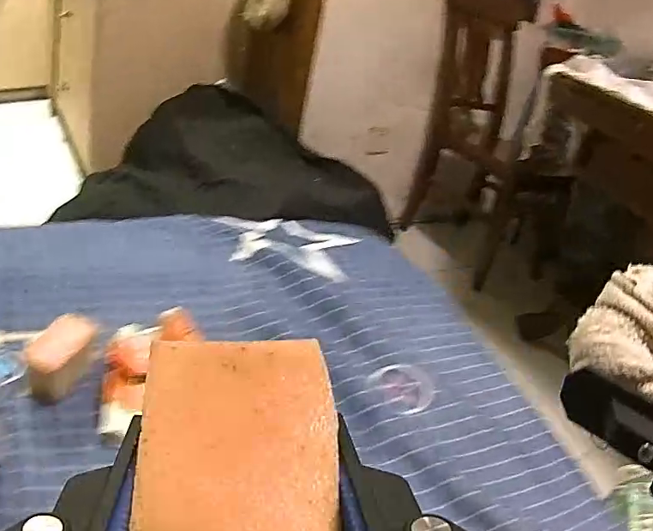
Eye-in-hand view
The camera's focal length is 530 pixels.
1. Between the spot at pixel x=464, y=59 and the orange sponge near x=238, y=446, what's closest to the camera?
the orange sponge near x=238, y=446
2. So how far away from us is the spot at pixel x=376, y=81 in this picture in m? No need to be exact.
1.6 m
3. Give the 3D distance separating the spot at pixel x=416, y=75 and the spot at pixel x=476, y=202. Measure in m. No need to be exact.
0.6 m
4. How far is the orange sponge near x=238, y=446 to the spot at pixel x=464, y=59 in m? No need to be exact.
1.9 m
5. The spot at pixel x=416, y=75 or the spot at pixel x=374, y=342, which one's closer?
the spot at pixel x=374, y=342
6. Checking: how far is the spot at pixel x=216, y=119 from my camera right now in m? No need to be exact.
1.4 m
